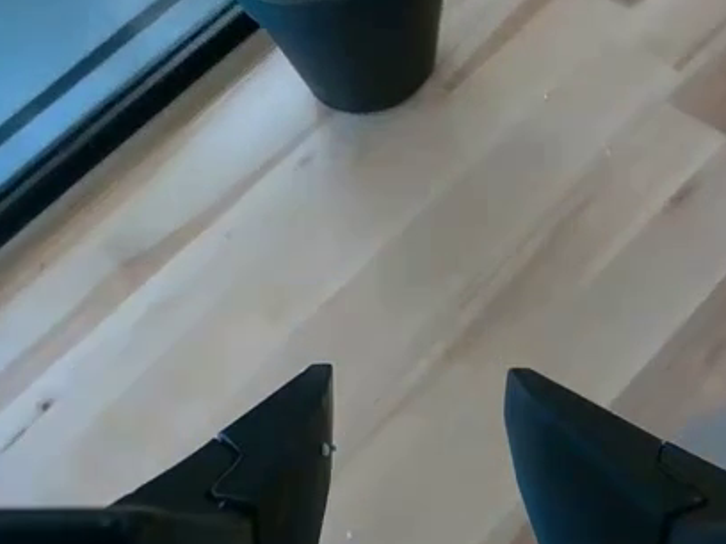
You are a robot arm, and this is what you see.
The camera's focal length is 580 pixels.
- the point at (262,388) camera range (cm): 29.3
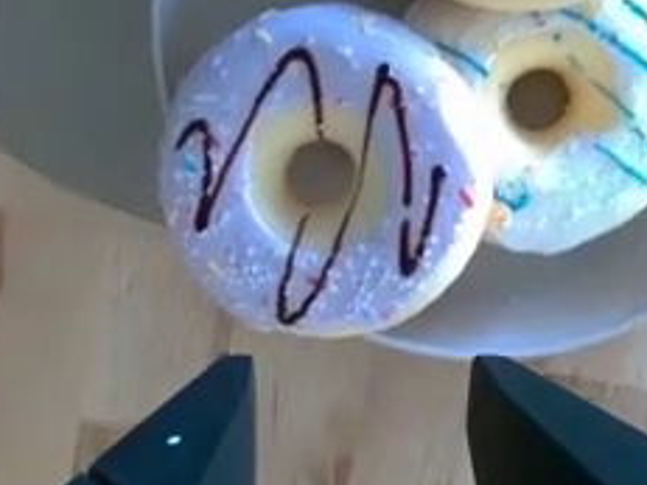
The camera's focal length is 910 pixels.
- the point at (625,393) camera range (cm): 29.0
